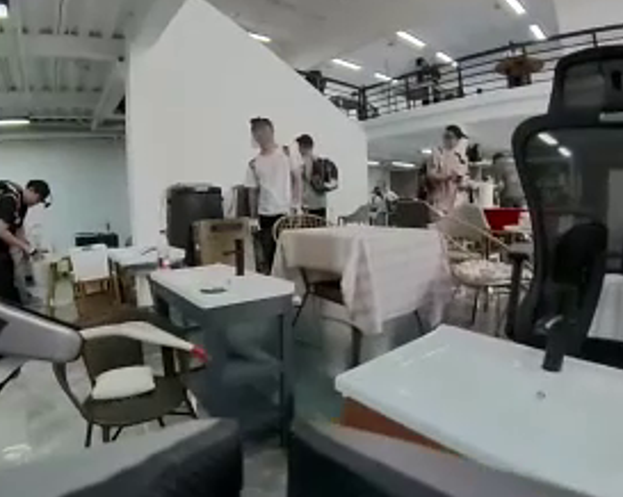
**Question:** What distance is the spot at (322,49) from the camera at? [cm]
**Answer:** Approximately 639.8 centimeters.

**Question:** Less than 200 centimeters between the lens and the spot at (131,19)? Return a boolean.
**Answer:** False

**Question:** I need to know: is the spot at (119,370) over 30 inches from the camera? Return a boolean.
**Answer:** True

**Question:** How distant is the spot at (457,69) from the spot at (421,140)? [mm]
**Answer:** Approximately 1556 millimeters.

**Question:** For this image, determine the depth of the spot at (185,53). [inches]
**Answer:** Approximately 127.1 inches.

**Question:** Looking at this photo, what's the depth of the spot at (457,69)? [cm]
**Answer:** Approximately 614.8 centimeters.

